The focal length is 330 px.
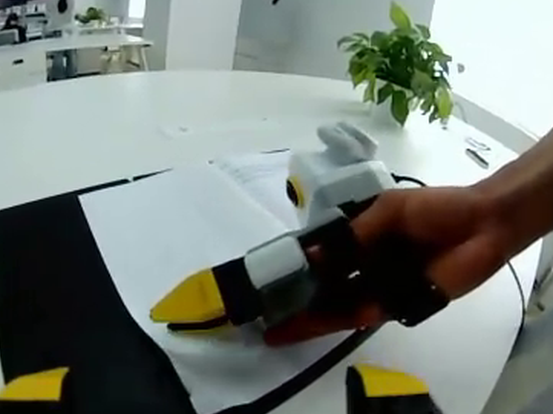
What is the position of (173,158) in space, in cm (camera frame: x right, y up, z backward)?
(-14.9, 7.2, -45.3)

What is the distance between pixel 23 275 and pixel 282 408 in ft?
0.798

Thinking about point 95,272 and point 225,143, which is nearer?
point 95,272

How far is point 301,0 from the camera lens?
278.2 centimetres

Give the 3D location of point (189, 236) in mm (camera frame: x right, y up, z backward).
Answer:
(-86, -30, -311)

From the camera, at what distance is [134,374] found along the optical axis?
0.180 meters

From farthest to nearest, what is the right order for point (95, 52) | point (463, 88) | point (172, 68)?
point (95, 52), point (172, 68), point (463, 88)

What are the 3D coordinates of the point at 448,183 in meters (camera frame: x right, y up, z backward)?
(0.386, 0.056, -0.647)

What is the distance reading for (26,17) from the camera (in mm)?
2947

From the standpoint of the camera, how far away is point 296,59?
3068mm

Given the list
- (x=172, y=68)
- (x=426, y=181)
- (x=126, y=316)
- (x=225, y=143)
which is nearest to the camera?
(x=126, y=316)

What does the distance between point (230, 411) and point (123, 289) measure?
0.437 ft

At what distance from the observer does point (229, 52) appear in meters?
2.931

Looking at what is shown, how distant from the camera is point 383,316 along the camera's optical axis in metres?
0.199

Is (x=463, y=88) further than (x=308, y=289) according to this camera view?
Yes

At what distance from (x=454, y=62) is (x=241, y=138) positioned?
784 mm

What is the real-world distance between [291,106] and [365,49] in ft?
1.106

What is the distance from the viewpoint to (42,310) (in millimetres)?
195

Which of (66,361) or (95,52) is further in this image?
(95,52)

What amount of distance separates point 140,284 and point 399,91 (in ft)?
2.837

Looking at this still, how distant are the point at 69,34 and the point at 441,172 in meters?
3.246

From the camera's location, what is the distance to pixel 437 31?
2070mm

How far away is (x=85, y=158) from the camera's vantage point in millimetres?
405
